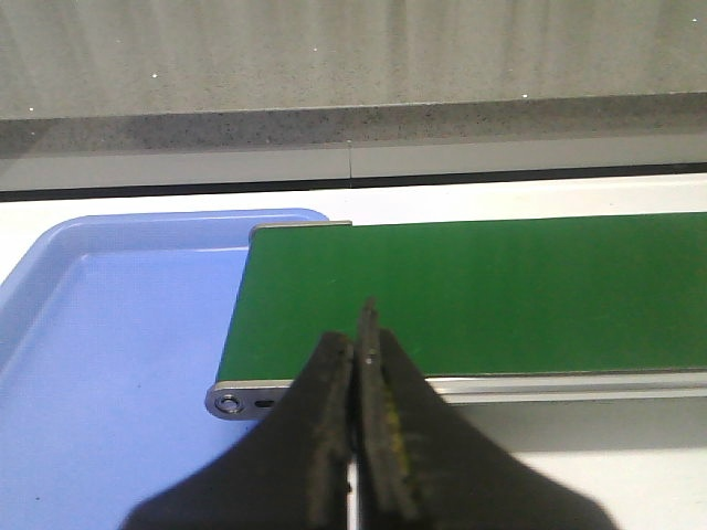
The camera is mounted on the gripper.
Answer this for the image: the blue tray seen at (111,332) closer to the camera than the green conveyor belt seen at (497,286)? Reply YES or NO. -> NO
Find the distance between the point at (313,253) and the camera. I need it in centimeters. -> 39.5cm or so.
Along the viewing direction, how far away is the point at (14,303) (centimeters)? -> Around 43.4cm.
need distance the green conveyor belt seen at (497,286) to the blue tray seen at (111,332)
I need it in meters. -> Looks like 0.298m.
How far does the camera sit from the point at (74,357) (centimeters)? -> Depth: 41.0cm.
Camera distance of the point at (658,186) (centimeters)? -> It's about 57.3cm away.
